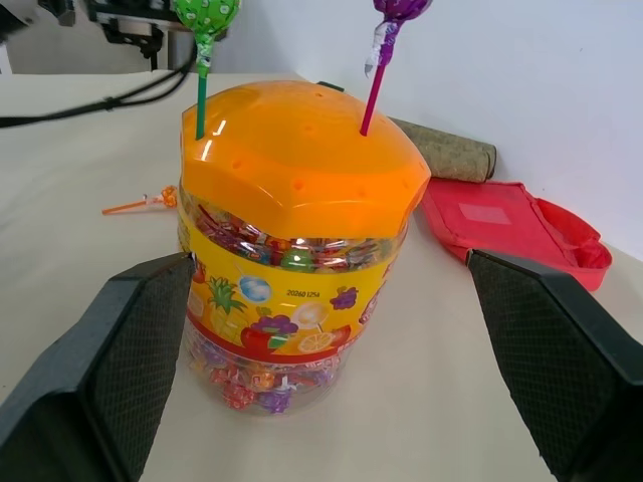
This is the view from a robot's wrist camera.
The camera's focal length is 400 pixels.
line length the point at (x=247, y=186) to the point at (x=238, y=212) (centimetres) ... 1.5
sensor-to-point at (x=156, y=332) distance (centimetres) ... 7.5
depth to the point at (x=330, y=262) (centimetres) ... 19.3
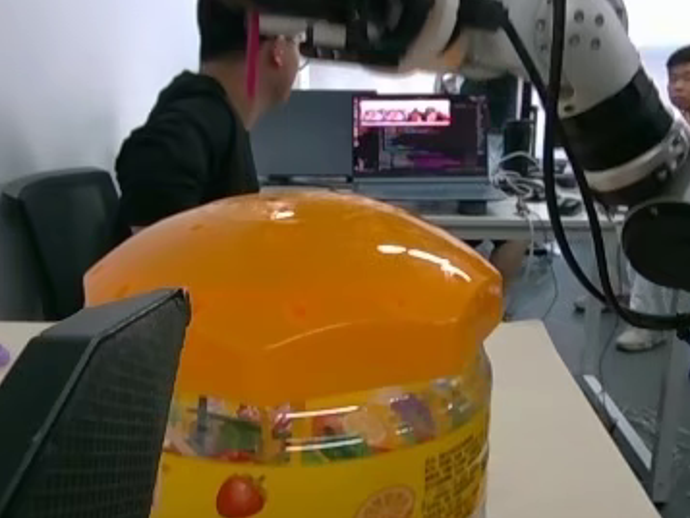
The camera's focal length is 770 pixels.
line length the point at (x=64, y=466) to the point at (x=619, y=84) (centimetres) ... 39.0
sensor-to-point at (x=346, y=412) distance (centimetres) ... 19.1
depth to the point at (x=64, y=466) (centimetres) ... 6.6
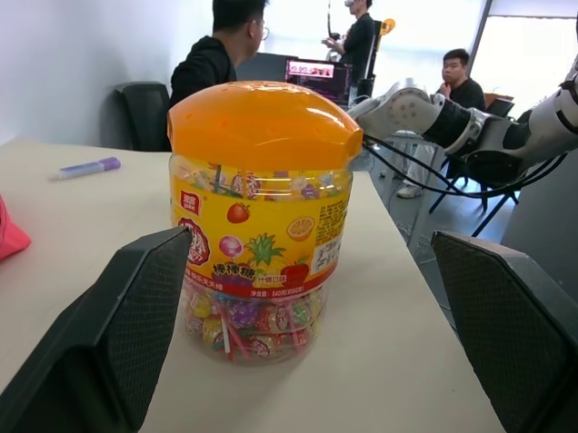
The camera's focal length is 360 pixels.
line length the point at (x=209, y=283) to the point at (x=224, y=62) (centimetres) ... 101.2
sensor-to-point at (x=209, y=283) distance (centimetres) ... 22.7
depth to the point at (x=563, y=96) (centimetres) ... 34.8
